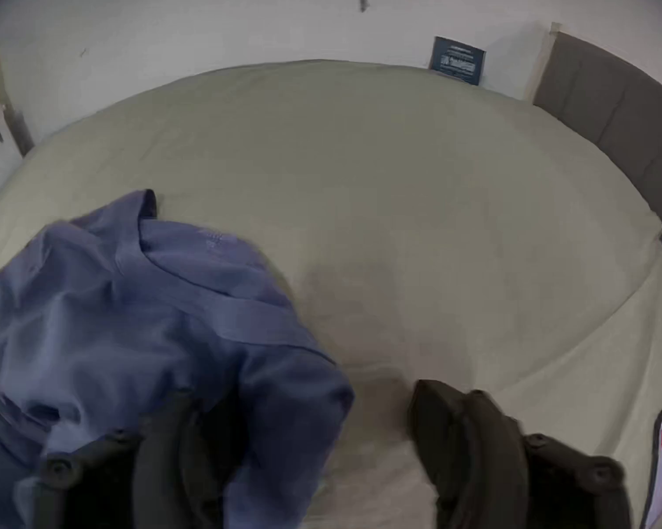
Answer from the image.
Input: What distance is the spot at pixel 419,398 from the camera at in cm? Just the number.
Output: 9.5
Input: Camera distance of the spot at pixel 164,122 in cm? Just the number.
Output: 30.0
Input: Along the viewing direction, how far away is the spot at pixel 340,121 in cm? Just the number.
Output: 26.5
